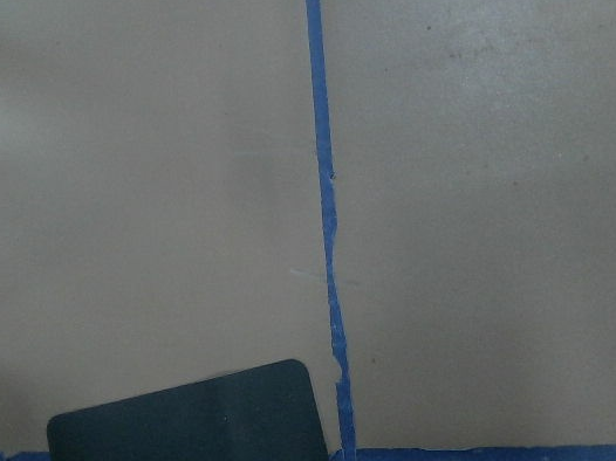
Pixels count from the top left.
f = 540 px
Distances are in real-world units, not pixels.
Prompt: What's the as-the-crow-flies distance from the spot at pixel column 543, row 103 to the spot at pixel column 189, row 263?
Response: 10 in

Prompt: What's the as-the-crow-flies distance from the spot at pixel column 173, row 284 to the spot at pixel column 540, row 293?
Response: 10 in

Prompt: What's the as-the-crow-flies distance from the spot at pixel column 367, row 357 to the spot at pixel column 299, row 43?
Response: 9 in

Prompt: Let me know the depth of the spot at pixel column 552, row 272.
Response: 12 in

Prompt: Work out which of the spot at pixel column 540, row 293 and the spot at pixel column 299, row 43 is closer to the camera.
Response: The spot at pixel column 540, row 293

